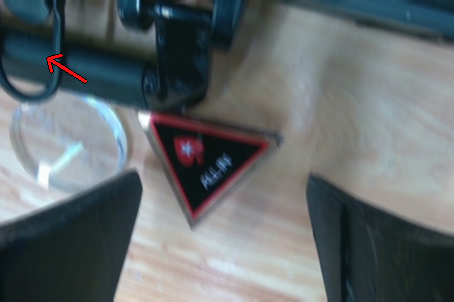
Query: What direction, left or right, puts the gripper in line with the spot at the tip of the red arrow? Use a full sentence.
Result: Relative to the end effector, the spot at the tip of the red arrow falls on the left.
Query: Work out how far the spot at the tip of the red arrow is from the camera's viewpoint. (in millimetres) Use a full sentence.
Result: The distance between the lens and the spot at the tip of the red arrow is 115 mm.
